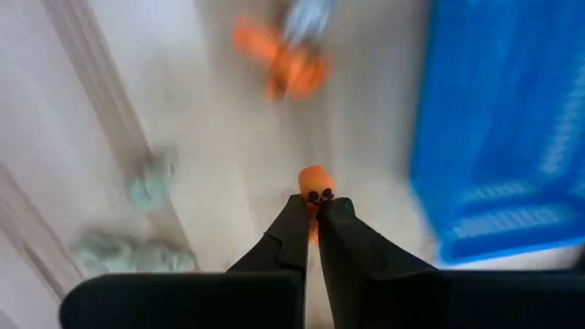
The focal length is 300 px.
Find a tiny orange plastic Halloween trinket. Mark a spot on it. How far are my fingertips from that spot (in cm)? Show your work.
Where the fingertips would meet: at (319, 214), depth ≈ 10.9 cm
Tiny orange plastic Halloween trinket: at (299, 68), depth ≈ 14.5 cm
Forward = object depth - fingertip depth = 14.5 - 10.9 = 3.6 cm
Right of the fingertips ≈ -0.6 cm
Down from the fingertips ≈ -6.4 cm
Straight-line distance = √(forward² + right² + down²) = √(3.6² + (-0.6)² + (-6.4)²) = 7.4 cm
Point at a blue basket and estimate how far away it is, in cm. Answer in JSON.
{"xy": [498, 164], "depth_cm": 20.7}
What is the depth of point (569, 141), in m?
0.180
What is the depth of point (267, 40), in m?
0.138
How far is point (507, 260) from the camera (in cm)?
25.6
